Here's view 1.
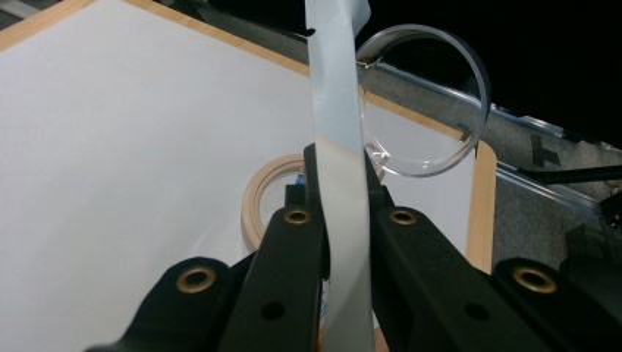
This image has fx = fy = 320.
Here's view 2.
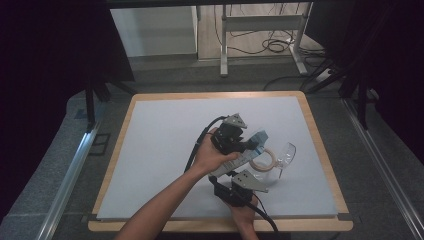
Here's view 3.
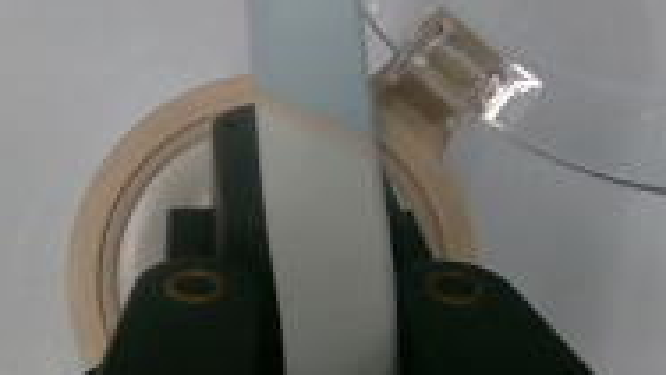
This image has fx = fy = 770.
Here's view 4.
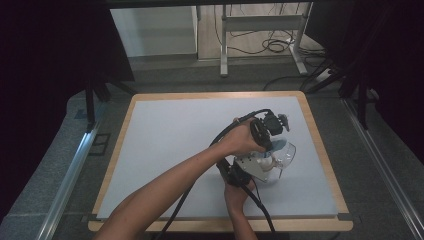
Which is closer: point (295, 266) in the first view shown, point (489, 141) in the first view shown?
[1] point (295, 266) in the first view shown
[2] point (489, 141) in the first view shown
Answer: 1
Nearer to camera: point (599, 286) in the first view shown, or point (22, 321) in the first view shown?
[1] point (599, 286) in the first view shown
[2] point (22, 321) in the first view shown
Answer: 2
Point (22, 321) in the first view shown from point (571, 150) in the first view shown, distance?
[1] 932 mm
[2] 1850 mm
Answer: 2
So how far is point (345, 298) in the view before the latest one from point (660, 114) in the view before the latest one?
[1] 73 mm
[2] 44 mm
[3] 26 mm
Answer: 1
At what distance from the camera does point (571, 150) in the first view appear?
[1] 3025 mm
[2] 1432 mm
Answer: 2
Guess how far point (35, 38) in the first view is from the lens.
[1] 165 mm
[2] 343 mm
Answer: 2
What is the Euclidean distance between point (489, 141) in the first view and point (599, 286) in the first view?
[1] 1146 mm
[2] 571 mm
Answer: 1
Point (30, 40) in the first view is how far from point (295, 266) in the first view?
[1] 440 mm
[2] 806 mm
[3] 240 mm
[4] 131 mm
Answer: 1
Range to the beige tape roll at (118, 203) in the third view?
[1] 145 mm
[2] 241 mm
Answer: 1
